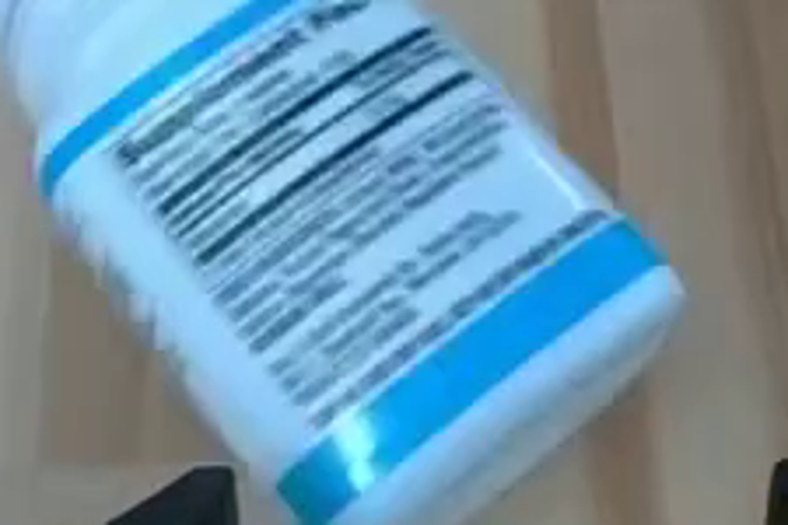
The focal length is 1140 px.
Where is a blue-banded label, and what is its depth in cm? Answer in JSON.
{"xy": [316, 236], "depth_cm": 11.3}
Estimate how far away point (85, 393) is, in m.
0.150
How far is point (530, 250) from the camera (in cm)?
11.4
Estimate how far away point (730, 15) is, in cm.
17.2
